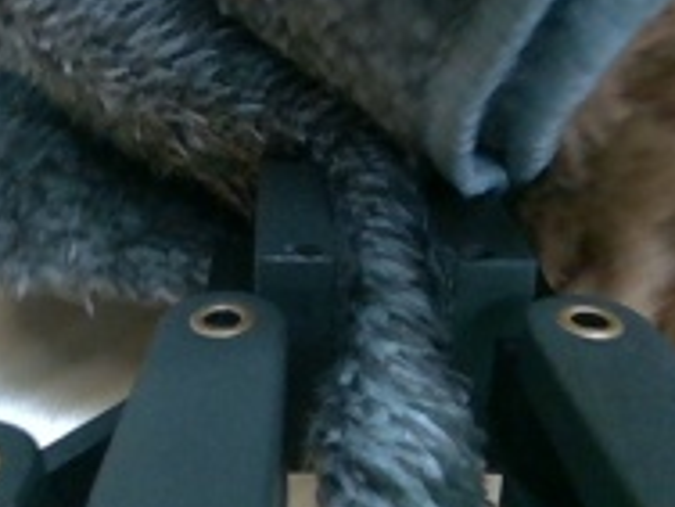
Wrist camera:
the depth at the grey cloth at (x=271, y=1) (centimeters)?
8.9
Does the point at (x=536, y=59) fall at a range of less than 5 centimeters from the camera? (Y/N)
N
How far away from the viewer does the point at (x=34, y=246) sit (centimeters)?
10.6
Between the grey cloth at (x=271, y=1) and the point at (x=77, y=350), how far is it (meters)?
0.069
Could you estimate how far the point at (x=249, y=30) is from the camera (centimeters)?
9.6
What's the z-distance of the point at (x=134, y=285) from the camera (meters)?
0.107
